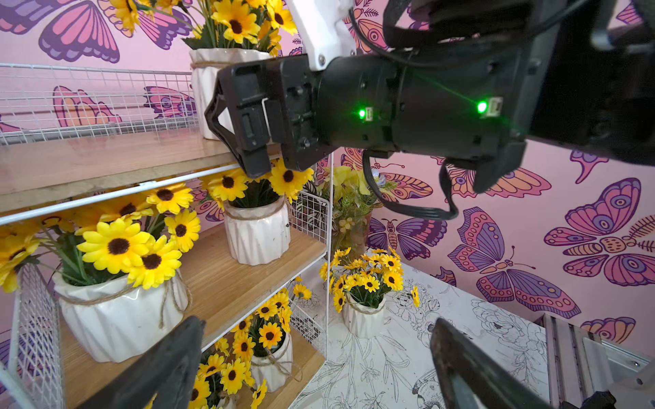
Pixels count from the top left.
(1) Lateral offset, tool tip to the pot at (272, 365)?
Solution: left 73 mm
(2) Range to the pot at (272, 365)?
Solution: approx. 374 mm
